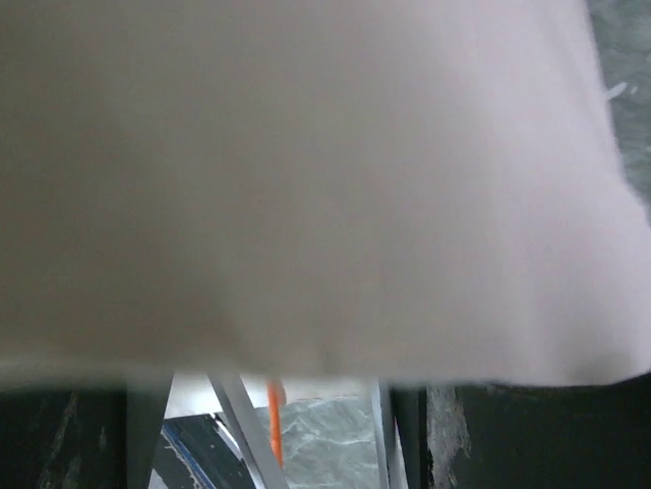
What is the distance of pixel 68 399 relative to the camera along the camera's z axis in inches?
2.89

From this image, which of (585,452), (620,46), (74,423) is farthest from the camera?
(620,46)

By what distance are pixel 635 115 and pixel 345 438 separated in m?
0.23

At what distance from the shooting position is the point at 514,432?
5.8 cm

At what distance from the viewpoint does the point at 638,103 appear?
0.550 ft

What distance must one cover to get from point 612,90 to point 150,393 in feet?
0.62

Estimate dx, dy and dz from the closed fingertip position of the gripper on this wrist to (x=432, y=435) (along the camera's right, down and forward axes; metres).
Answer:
(0.037, 0.021, -0.057)

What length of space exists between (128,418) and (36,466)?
35 millimetres

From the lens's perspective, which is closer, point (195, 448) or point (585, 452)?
point (585, 452)

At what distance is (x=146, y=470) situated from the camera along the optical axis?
0.11m

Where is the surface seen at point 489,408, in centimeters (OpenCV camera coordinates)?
(2.3, 2.3, 6.4)

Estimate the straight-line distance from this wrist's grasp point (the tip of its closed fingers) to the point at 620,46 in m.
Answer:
0.15

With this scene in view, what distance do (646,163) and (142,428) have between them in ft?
0.63

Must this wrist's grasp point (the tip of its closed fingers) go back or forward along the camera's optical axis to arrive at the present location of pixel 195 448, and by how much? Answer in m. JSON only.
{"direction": "forward", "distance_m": 0.209}

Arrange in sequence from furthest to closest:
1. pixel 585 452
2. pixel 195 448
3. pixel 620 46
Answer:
pixel 195 448 > pixel 620 46 > pixel 585 452

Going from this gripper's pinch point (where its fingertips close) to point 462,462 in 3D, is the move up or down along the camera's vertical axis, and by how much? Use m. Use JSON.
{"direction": "down", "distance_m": 0.019}

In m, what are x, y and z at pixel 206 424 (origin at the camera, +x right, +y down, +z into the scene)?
(-0.095, 0.143, 0.345)

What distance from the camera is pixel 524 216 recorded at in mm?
120

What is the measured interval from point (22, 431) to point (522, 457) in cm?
6.9

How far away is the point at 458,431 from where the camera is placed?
0.08 meters

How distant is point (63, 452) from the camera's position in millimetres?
72

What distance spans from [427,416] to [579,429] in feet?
0.16

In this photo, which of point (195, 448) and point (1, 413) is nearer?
point (1, 413)

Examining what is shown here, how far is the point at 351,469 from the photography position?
11.02 inches

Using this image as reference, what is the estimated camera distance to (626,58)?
166 millimetres

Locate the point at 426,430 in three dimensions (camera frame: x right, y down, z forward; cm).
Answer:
(2.1, 4.0, 9.6)

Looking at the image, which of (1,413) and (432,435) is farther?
(432,435)
